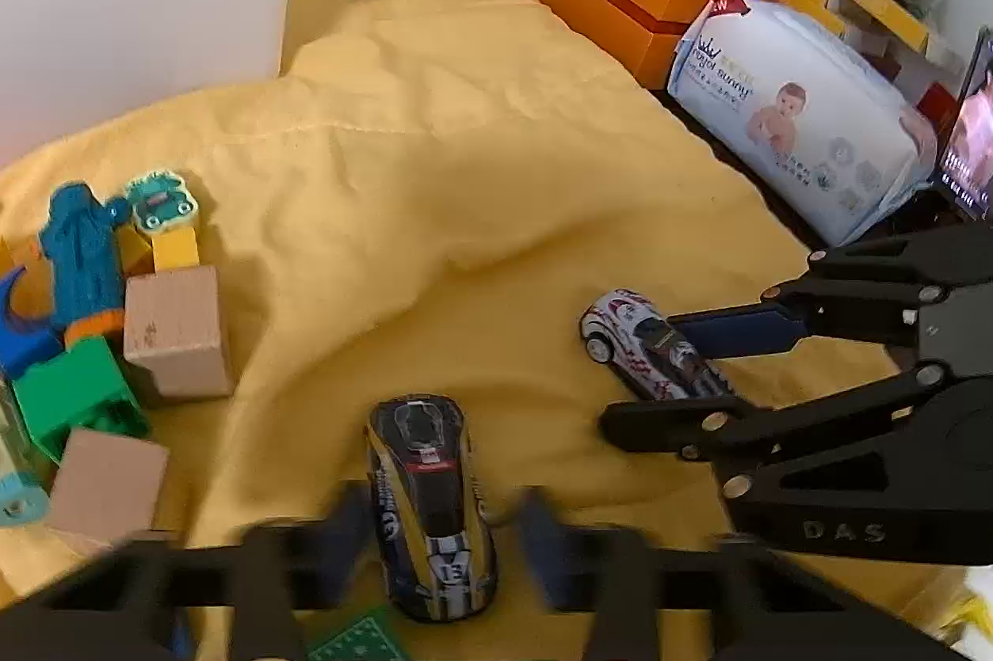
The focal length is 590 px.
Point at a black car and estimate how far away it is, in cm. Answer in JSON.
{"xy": [432, 509], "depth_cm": 13.5}
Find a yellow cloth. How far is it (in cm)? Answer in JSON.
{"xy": [483, 184], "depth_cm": 23.2}
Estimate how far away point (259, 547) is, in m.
0.091
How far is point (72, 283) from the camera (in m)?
0.147
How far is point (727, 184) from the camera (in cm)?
26.5
